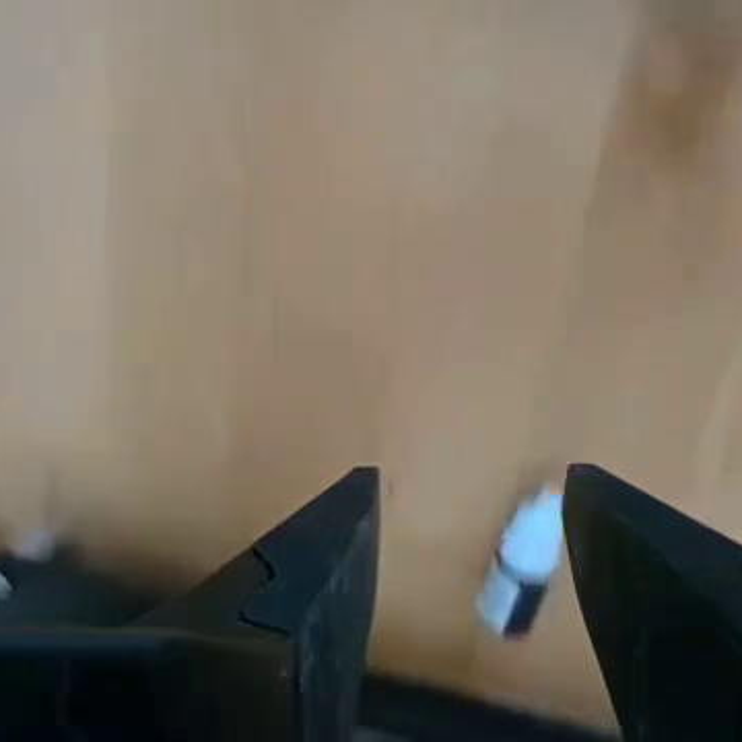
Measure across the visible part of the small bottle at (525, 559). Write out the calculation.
Real size: about 1.9 cm
Endpoints: (499, 549), (553, 570)
Apparent size = sqrt((553 - 499)^2 + (570 - 549)^2) = 58 px
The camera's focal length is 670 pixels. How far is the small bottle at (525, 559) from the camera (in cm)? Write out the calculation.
Depth = focal length * real size / apparent size = 670 * 1.9 / 58 = 21.9 cm
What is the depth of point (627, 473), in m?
0.203
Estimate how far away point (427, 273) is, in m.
0.195
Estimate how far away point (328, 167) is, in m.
0.190
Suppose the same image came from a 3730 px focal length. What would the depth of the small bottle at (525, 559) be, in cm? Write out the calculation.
Depth = focal length * real size / apparent size = 3730 * 1.9 / 58 = 122.2 cm
